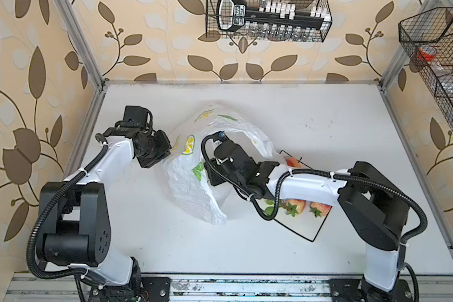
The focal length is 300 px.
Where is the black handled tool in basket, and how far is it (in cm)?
(233, 14), 86.2 cm
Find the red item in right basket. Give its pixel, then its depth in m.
(427, 52), 0.895 m
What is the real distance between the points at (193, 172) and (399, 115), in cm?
89.2
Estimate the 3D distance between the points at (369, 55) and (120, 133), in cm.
97.6
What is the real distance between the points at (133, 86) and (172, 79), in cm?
16.0
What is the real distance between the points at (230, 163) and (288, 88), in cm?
61.6
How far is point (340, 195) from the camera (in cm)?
49.7
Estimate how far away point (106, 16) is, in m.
1.042
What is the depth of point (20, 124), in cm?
81.7
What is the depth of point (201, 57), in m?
1.178
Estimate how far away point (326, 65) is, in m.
1.203
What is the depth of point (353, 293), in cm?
74.7
